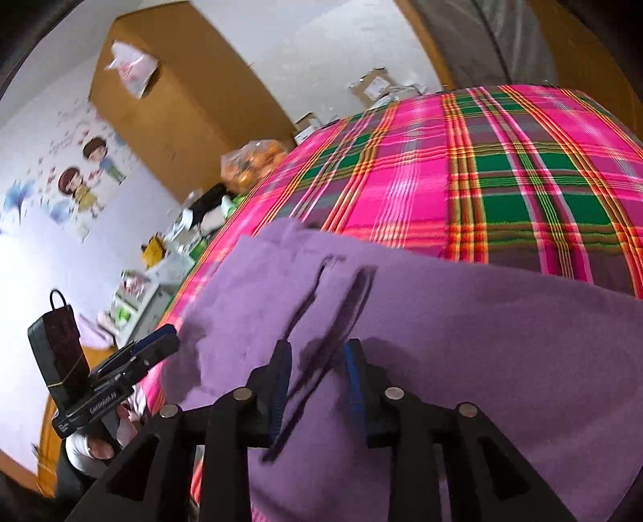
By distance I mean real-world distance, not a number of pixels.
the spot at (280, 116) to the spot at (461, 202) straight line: 150.9cm
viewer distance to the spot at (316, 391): 13.0cm
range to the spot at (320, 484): 9.4cm
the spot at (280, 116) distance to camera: 127.0cm
